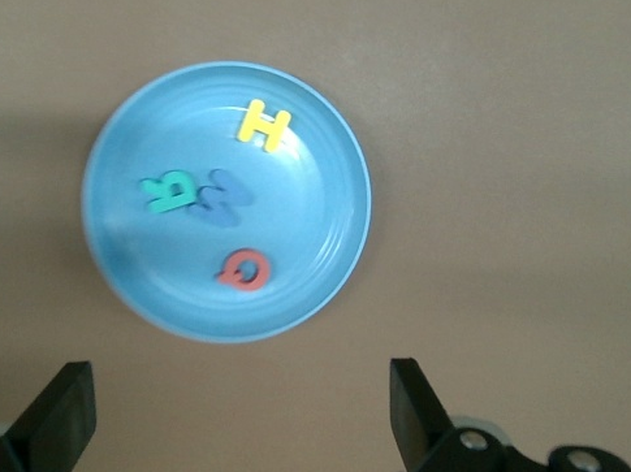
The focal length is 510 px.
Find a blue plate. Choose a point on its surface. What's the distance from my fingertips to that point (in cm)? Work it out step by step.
Where the fingertips would meet: pixel (243, 365), depth ≈ 16.4 cm
Blue plate: pixel (225, 236), depth ≈ 37.0 cm
Ahead = object depth - fingertip depth = 37.0 - 16.4 = 20.6 cm
Right of the fingertips ≈ -2.6 cm
Down from the fingertips ≈ -2.1 cm
Straight-line distance = √(ahead² + right² + down²) = √(20.6² + (-2.6)² + (-2.1)²) = 20.9 cm
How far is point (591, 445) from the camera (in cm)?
42.3
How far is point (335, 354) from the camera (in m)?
0.394
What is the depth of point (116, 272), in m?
0.350
